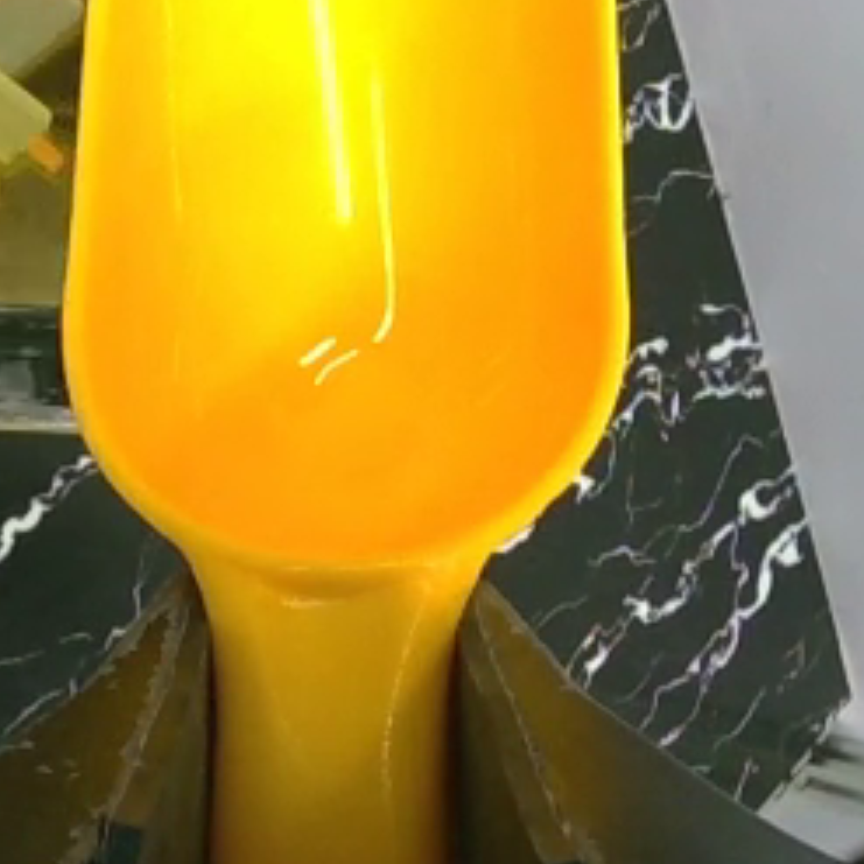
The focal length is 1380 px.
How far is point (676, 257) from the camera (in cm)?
67.4
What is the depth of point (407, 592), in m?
0.112
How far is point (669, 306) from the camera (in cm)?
67.5
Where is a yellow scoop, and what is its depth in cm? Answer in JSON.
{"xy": [348, 292], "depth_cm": 11.6}
